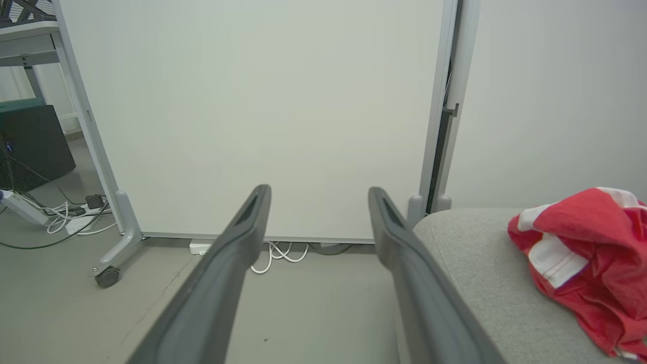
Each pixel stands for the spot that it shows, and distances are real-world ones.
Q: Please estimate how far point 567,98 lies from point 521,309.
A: approximately 61.3 centimetres
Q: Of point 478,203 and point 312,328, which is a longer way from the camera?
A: point 478,203
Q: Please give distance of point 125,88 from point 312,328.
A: approximately 81.7 centimetres
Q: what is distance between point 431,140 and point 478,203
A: approximately 25.2 centimetres
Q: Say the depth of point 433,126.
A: approximately 64.3 centimetres
